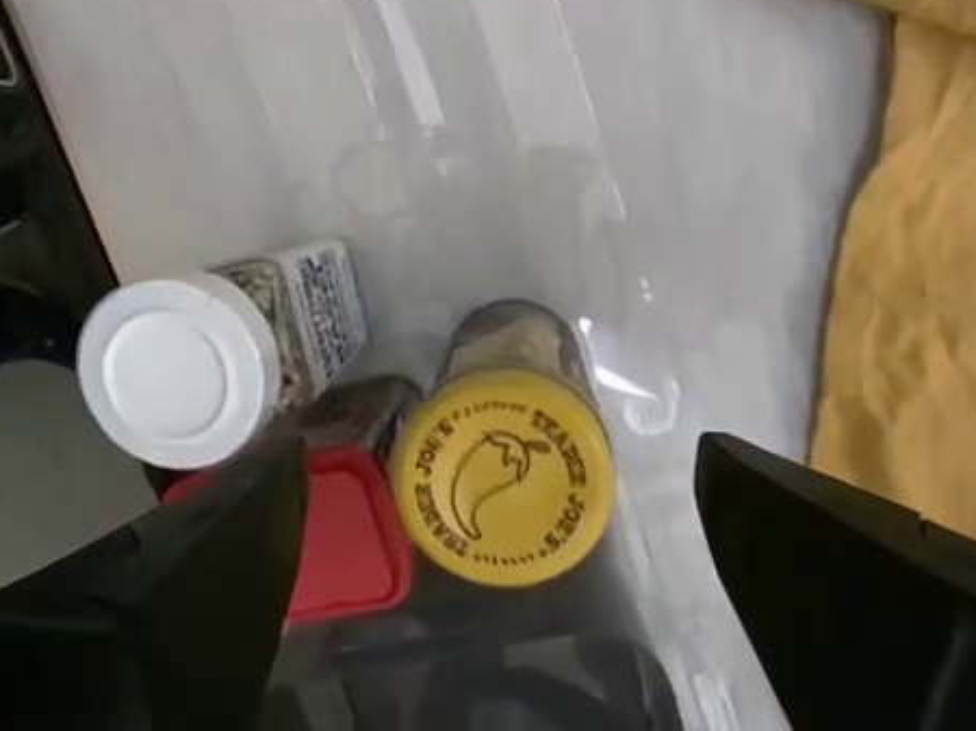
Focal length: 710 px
Question: From the viewpoint of someone looking back toward the camera, is the white-lidded jar seen at x=178, y=367 right of the yellow-lidded jar seen at x=499, y=471?
(A) no
(B) yes
Answer: (B) yes

Question: To push the yellow-lidded jar seen at x=499, y=471 toward the white-lidded jar seen at x=178, y=367, should I put my hand on the left or right side of the yellow-lidded jar seen at x=499, y=471, as seen from the camera?
(A) left
(B) right
Answer: (B) right

